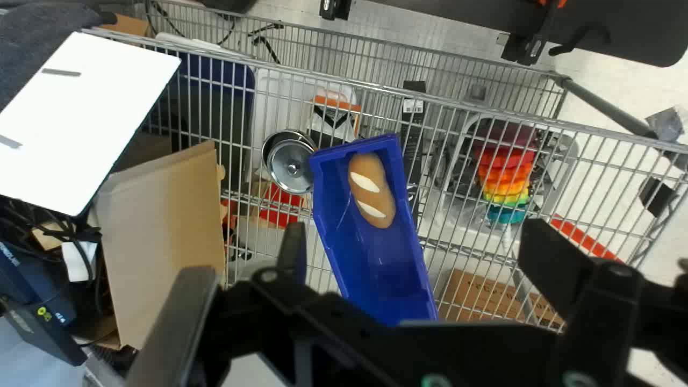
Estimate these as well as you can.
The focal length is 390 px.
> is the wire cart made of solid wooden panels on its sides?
No, the cart's sides are metal wire mesh.
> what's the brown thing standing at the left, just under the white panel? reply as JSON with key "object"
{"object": "piece of cardboard"}
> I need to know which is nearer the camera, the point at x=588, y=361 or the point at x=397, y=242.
The point at x=588, y=361.
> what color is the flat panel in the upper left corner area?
The flat panel is white.
